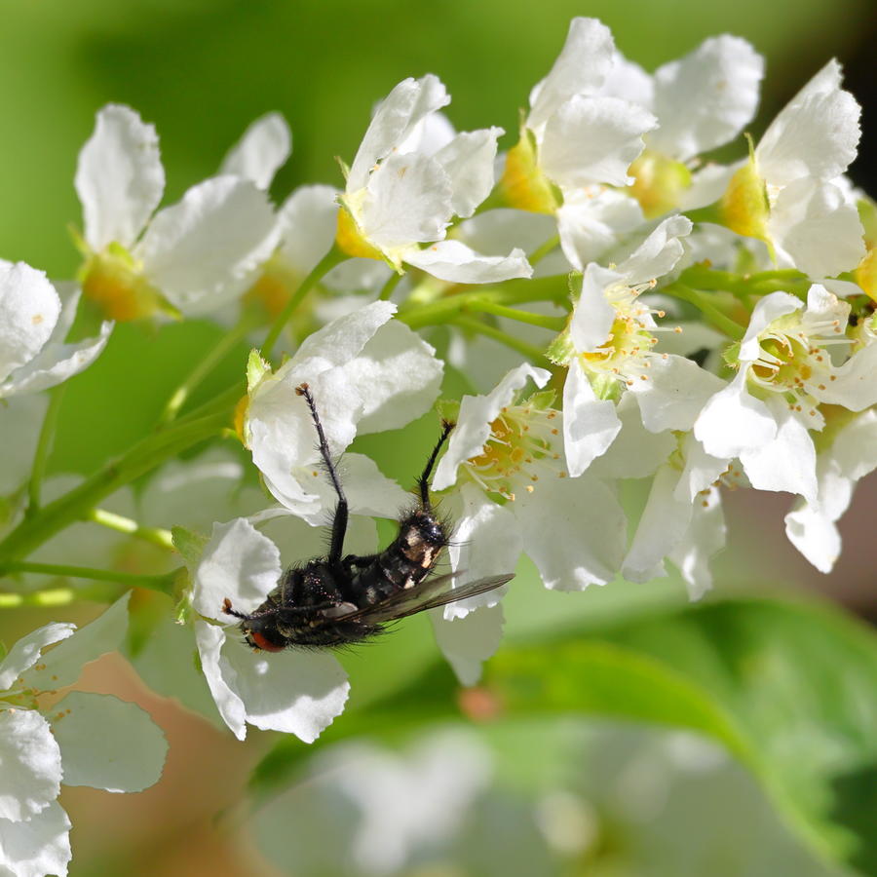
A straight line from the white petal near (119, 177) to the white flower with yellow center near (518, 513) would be two centimetres long.
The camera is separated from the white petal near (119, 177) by eight centimetres.
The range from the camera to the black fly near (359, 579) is seven centimetres.
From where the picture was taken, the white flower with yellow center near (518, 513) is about seven centimetres away.
